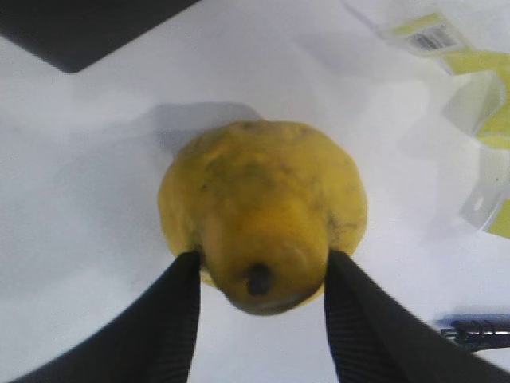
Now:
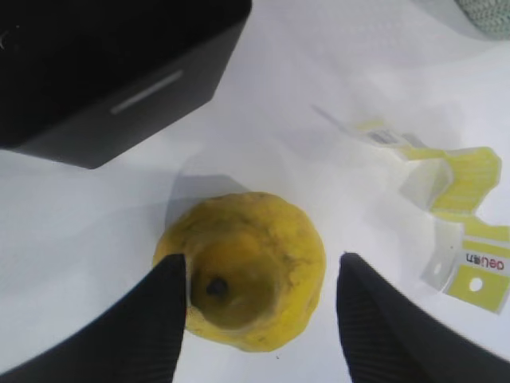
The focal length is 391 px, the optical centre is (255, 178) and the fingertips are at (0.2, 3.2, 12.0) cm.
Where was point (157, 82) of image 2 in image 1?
out of view
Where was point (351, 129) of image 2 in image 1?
[390, 33]
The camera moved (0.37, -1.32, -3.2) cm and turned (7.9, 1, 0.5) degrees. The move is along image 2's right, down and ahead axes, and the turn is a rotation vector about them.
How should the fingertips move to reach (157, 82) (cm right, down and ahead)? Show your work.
Same point in image 1: out of view, so can't triangulate
Depth ≈ 11.2 cm
Right of the camera = (x - centre x) × depth / focal length = (157 - 255) × 11.2 / 391 = -2.8 cm
Down from the camera = (y - centre y) × depth / focal length = (82 - 178) × 11.2 / 391 = -2.7 cm
Offset = (right, down, depth) - fingertips = (-2.8, -2.7, 11.2) - (0.2, 3.2, 12.0) = (-3.0, -5.9, -0.8) cm
If I closed now, would that point be between the fingertips? no
